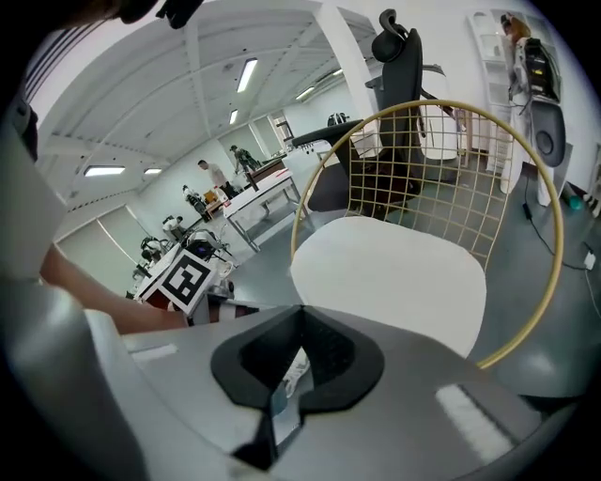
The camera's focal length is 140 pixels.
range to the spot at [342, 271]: 306 millimeters
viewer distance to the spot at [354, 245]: 348 millimeters
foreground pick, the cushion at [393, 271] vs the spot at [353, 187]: the cushion at [393, 271]
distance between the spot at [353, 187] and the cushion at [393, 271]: 291 millimeters
